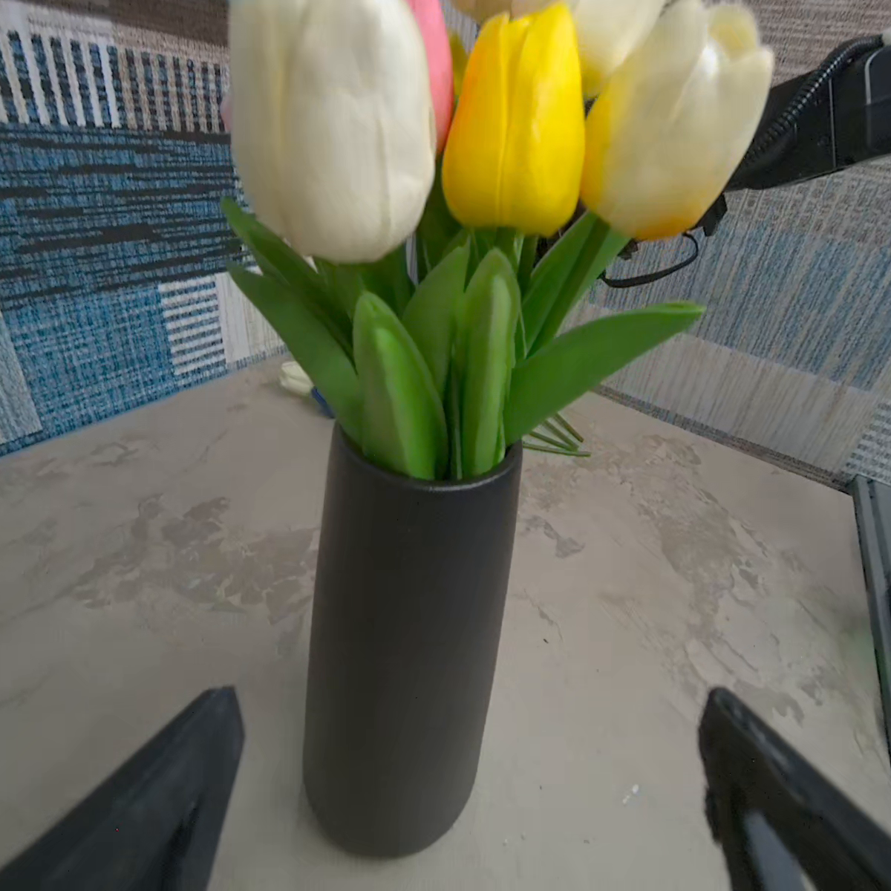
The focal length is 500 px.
If a scanner read this picture from top to bottom, which of the black cylindrical vase or the yellow tulip at (515,137) would get scanned last? The black cylindrical vase.
Were the cream tulip at (332,106) swapped with the yellow tulip at (515,137), would the cream tulip at (332,106) move toward the right side of the frame? Yes.
If x runs from the photo's left edge rightward, is the cream tulip at (332,106)'s x minus the yellow tulip at (515,137)'s x negative? Yes.
If a depth cutoff kept only the closer of the black cylindrical vase and the cream tulip at (332,106), would the black cylindrical vase be cut out? Yes.
If someone said the cream tulip at (332,106) is nearer the camera than the black cylindrical vase, would they be right or wrong? Right.
